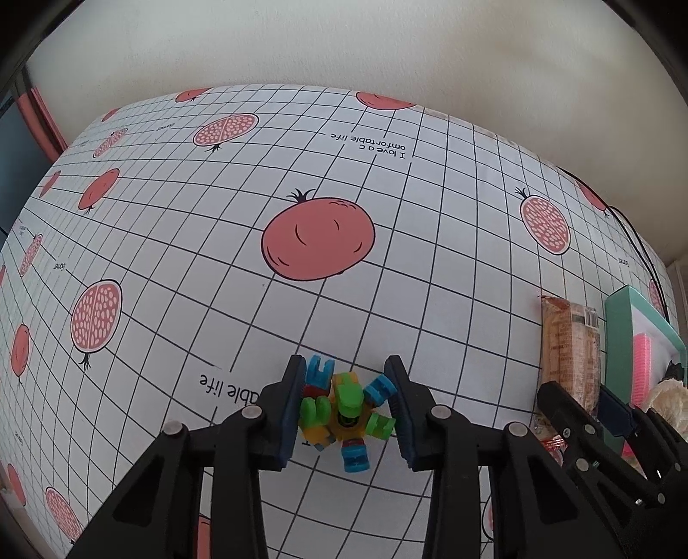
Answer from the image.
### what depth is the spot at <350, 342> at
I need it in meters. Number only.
0.137

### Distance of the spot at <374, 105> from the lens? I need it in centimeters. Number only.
23.3

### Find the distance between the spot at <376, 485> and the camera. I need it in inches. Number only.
4.2

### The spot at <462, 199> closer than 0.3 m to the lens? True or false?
true

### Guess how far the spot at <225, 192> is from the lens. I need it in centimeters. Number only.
17.8

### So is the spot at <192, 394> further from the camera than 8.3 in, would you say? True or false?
false

